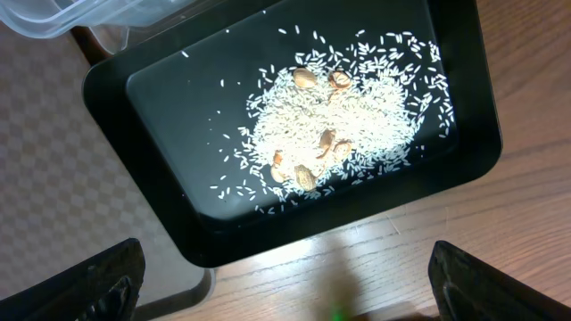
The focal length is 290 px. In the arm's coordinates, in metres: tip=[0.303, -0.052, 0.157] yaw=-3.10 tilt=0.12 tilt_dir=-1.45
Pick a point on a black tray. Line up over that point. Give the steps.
Black tray: pixel (149, 106)
Going straight down, the gripper lands at: (285, 143)
Offset right in the picture ≈ -0.116 m
Offset up in the picture ≈ 0.030 m
Picture right, in the arm's axes = (cos(yaw), sin(yaw)) = (cos(-3.10), sin(-3.10)) = (-0.999, -0.042)
Picture up, in the arm's axes = (-sin(yaw), cos(yaw)) = (0.042, -0.999)
Move = offset right · picture right + offset up · picture up = -0.116 · (-0.999, -0.042) + 0.030 · (0.042, -0.999) = (0.117, -0.025) m
New position = tip + move = (0.303, -0.052) + (0.117, -0.025) = (0.420, -0.077) m
Length of the move = √(0.117² + (-0.025)²) = 0.120 m
Lined up before the move (within 0.02 m)? 0.120 ≥ 0.02, so no
